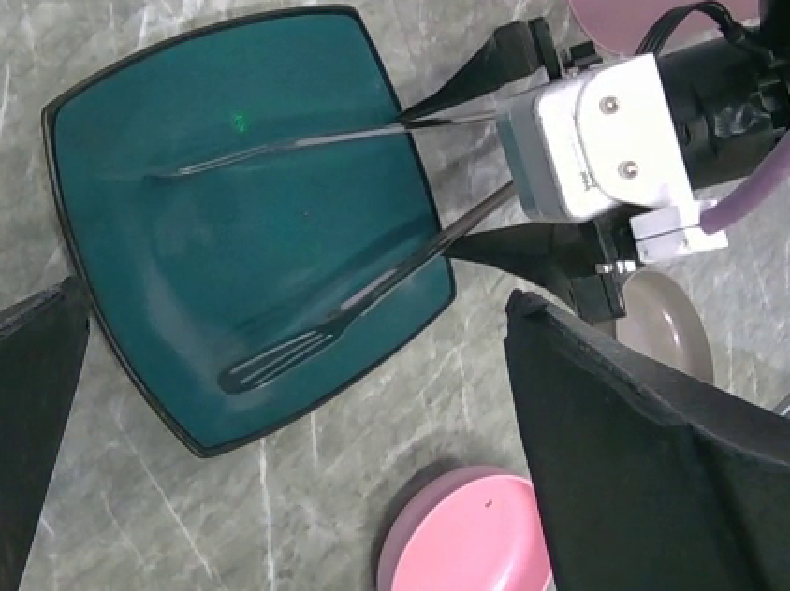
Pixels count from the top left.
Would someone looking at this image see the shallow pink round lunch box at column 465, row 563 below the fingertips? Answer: Yes.
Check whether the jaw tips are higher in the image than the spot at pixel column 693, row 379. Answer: Yes.
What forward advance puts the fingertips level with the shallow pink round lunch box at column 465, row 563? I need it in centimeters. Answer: 3.3 cm.
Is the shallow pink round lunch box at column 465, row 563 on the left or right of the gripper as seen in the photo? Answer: Right.
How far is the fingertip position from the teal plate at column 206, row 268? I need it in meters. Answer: 0.194 m.
